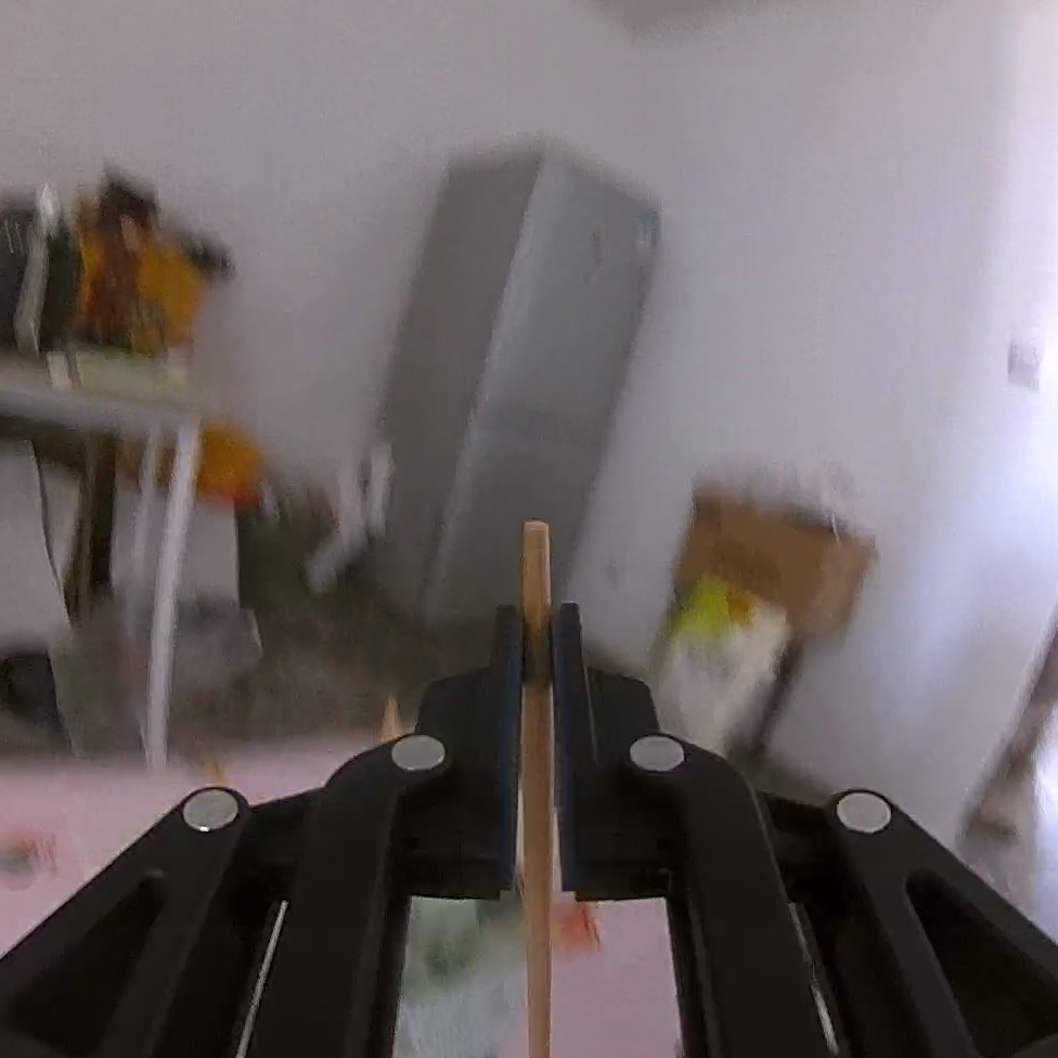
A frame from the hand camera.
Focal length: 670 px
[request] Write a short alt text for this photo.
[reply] Black gripper holding a slim wooden stick in a blurry, tilted view of a room.
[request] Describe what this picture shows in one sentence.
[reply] A black two-jaw gripper holds a thin wooden stick over a pink surface, with a tall grey fridge, a cardboard box and a cluttered white-legged table blurred in the room behind.
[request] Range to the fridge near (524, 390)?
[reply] 84.3 inches
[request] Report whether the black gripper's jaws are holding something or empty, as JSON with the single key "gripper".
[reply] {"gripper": "holding something"}
